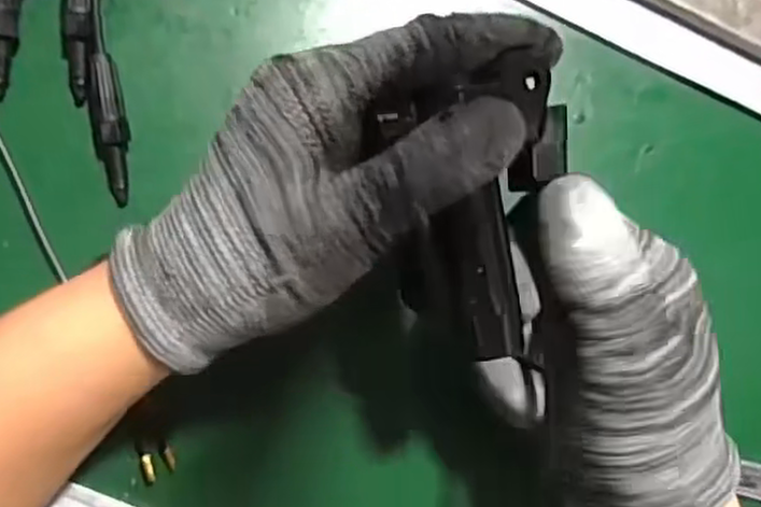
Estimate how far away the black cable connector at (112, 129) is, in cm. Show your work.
Endpoints: (99, 51), (122, 207)
Physical size ~ 6.0 cm
Apparent size = sqrt((122 - 99)**2 + (207 - 51)**2) = 158 px
Focal length ~ 760 px
Distance = focal length * physical size / apparent size = 760 * 6.0 / 158 = 28.9 cm
